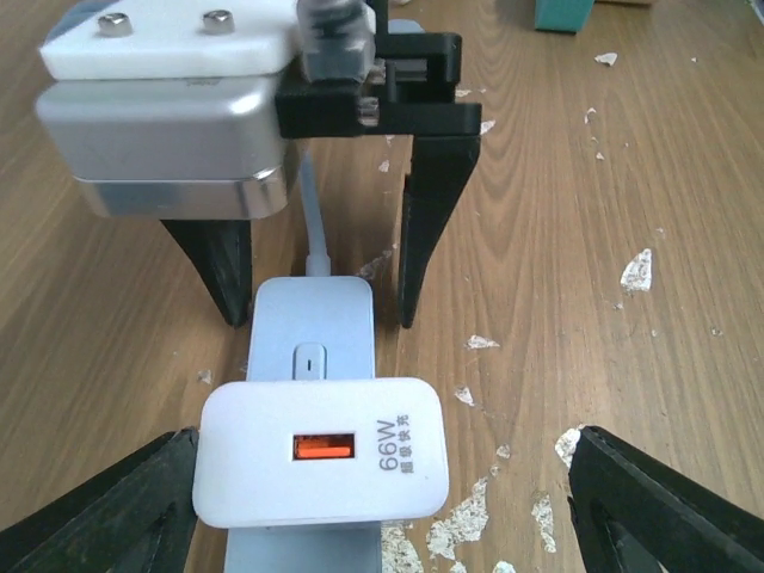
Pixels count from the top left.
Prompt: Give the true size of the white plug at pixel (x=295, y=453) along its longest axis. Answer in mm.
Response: Approximately 48 millimeters.

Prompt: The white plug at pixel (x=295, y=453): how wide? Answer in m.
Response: About 0.026 meters.

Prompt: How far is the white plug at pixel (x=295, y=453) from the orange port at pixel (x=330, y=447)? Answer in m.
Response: Approximately 0.007 meters.

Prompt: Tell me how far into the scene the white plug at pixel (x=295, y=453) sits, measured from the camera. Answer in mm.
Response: That's 91 millimeters.

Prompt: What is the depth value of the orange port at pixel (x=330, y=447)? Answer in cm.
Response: Roughly 9.2 centimeters.

